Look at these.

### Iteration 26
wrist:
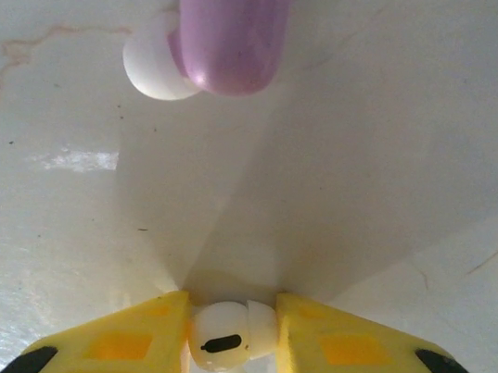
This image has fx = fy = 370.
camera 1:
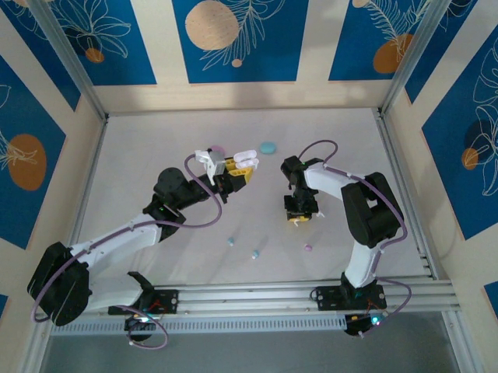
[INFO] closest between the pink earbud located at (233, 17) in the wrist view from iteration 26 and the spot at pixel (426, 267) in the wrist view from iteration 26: The pink earbud located at (233, 17) in the wrist view from iteration 26

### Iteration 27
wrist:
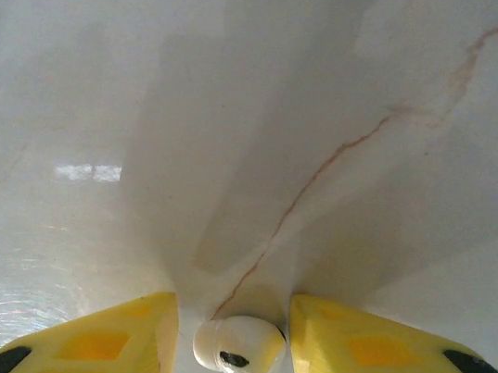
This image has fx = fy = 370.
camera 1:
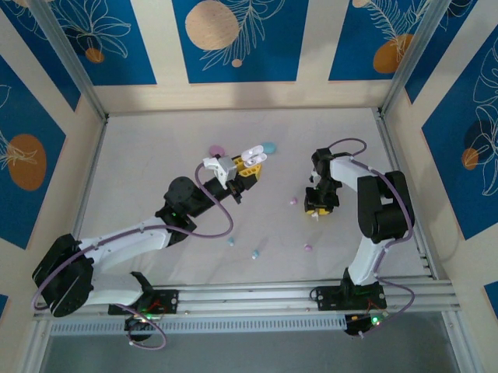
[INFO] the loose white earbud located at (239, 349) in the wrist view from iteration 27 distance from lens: 87 mm
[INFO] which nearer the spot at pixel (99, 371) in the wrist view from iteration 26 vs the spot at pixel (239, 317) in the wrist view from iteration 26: The spot at pixel (99, 371) in the wrist view from iteration 26
